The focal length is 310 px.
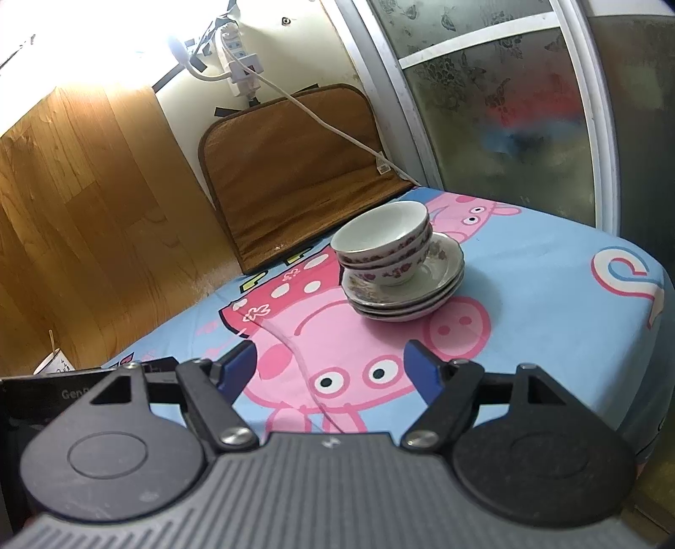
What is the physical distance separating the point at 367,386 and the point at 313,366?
59 mm

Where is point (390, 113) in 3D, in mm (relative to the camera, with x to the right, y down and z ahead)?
(136, -344, 620)

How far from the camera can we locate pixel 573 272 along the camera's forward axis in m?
0.23

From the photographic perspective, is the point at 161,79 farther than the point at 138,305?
No

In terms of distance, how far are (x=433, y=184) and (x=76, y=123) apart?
777 millimetres

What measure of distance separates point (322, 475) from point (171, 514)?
2.7 centimetres

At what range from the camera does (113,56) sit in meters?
0.40

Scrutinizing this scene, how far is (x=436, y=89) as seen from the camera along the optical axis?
1.673ft

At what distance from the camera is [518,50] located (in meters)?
0.31

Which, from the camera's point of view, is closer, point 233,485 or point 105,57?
point 233,485

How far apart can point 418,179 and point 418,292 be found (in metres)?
0.50

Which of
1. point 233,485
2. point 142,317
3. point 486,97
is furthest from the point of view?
point 142,317

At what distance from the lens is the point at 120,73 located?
0.41 meters

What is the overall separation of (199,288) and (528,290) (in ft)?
1.84

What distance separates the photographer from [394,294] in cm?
27.8

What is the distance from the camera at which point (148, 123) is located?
1.549ft

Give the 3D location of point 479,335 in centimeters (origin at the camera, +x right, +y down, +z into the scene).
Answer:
(11.9, 5.1, 22.5)

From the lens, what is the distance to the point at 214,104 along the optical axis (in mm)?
518

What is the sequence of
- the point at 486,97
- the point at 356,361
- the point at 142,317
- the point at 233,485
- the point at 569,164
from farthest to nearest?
the point at 142,317
the point at 486,97
the point at 569,164
the point at 356,361
the point at 233,485

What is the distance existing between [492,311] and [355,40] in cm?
60.8

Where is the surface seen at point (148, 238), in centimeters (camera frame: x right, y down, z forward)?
(-35.2, -6.2, 54.3)

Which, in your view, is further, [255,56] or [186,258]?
[186,258]

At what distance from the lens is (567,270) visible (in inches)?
9.06
